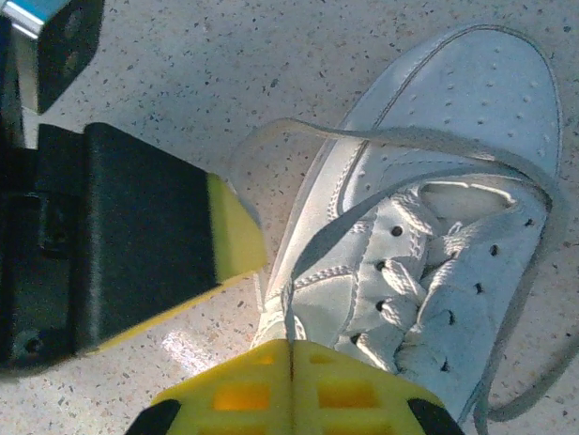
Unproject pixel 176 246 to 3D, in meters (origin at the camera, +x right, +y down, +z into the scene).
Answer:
(-0.030, 0.008, 0.098)

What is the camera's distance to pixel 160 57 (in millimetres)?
226

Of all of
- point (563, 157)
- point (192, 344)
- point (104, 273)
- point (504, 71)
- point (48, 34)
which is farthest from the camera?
point (192, 344)

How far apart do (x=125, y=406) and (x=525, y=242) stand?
22.0 cm

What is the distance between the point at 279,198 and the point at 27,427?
0.209 meters

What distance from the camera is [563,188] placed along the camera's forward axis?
174mm

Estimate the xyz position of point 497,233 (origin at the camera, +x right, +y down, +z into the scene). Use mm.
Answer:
(72, 6, 127)

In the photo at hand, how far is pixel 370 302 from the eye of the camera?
12.5 cm

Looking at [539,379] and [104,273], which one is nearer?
[104,273]

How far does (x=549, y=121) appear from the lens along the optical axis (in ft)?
0.505

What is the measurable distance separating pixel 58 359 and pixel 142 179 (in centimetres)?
4.8

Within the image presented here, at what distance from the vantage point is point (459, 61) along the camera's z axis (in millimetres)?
158

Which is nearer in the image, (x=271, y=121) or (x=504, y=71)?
(x=504, y=71)

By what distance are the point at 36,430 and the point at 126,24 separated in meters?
0.258

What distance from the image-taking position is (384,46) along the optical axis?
0.199 metres

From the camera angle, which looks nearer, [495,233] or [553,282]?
[495,233]

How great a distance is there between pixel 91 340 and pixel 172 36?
20.2cm

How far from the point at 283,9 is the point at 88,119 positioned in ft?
0.456

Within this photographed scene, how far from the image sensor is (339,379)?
7.1 cm

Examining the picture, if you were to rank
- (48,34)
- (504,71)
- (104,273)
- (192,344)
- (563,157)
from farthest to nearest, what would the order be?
1. (192,344)
2. (563,157)
3. (504,71)
4. (48,34)
5. (104,273)

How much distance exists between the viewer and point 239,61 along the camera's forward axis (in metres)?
0.215

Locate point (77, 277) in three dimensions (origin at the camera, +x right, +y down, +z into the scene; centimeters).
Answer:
(-5.1, 1.4, 8.7)

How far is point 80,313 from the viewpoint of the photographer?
8.5 centimetres
